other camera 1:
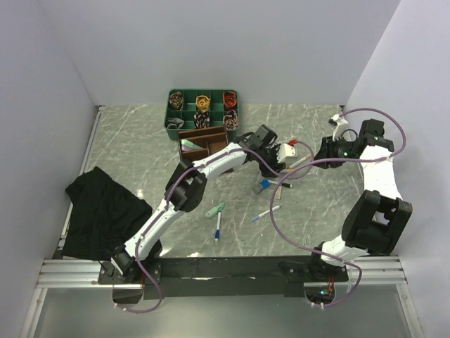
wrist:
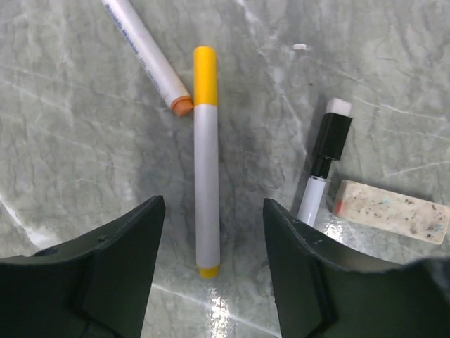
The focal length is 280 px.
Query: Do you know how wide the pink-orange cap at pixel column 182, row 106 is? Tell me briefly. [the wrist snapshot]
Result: Looks like 1.1 cm.
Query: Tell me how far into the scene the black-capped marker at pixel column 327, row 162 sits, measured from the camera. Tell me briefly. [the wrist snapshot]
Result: Around 14.2 cm.
